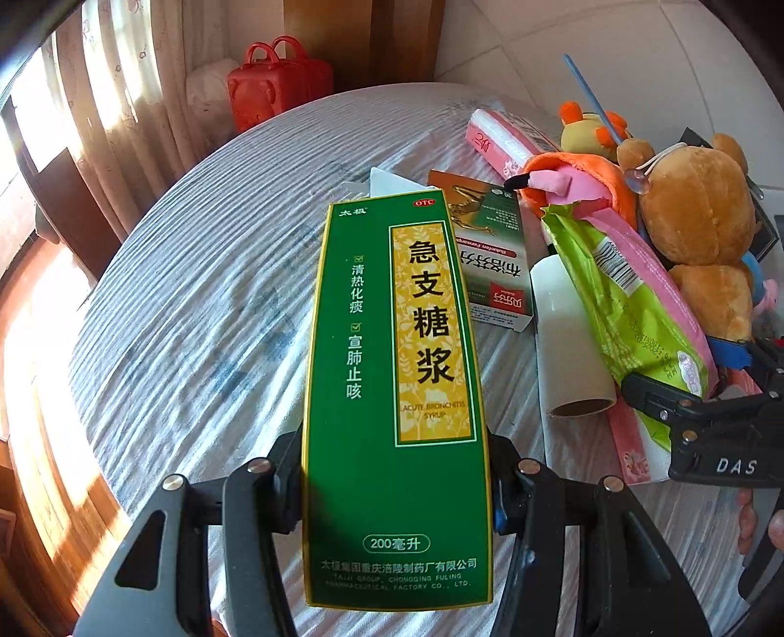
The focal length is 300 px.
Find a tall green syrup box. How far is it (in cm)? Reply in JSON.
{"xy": [392, 344], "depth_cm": 9.4}
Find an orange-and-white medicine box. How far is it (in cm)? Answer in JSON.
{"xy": [494, 253], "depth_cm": 19.7}
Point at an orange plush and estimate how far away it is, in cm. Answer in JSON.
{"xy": [577, 181], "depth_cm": 18.8}
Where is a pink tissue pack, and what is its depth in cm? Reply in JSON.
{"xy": [504, 143], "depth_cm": 24.9}
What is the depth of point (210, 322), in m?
0.172
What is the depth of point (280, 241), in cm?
20.8
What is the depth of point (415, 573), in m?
0.060
